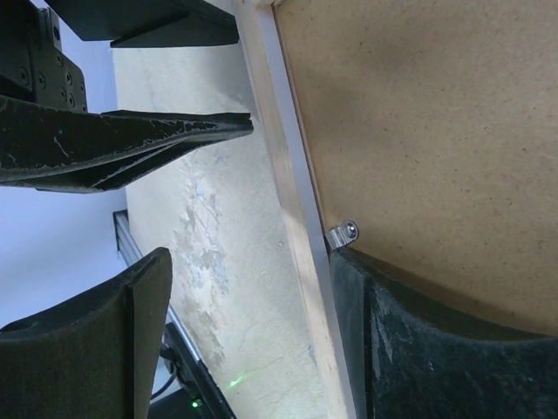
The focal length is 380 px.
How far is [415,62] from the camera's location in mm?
108

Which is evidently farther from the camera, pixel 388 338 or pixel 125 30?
pixel 125 30

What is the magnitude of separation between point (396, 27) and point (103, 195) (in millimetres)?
482

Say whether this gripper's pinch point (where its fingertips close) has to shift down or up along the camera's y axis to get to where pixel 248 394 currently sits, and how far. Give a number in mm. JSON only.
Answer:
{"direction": "down", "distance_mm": 132}

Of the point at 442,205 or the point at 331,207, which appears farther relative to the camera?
the point at 331,207

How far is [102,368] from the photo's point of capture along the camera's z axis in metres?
0.078

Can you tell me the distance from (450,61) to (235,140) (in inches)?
5.33

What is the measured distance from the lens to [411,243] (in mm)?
125

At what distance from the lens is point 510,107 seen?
0.303 feet

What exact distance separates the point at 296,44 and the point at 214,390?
0.336m

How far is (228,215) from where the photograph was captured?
0.249 metres

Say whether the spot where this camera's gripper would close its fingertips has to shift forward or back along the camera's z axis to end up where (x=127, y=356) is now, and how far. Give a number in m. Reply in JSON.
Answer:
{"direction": "back", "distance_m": 0.056}

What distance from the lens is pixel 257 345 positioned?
0.264 metres

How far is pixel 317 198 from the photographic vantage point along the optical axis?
0.505 feet

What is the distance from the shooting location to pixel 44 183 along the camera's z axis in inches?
4.91

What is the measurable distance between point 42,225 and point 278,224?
41.1 centimetres

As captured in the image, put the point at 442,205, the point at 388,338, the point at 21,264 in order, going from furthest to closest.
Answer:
1. the point at 21,264
2. the point at 442,205
3. the point at 388,338

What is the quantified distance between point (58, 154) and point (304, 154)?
3.44 inches

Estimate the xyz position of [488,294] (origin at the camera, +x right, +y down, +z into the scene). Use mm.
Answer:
(59, 24, 109)

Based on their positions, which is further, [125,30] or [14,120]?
[125,30]

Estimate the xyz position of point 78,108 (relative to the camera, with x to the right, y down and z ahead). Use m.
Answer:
(-0.090, -0.045, 0.165)

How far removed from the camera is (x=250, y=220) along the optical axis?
0.227 meters

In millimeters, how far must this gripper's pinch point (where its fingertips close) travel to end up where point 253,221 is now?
76

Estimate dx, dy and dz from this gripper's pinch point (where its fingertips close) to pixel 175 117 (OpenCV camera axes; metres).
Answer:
(-0.030, -0.054, 0.000)

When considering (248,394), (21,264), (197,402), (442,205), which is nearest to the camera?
(442,205)

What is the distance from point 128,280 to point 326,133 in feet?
0.282

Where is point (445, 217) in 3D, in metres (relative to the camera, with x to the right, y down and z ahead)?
(0.048, 0.002, 0.113)
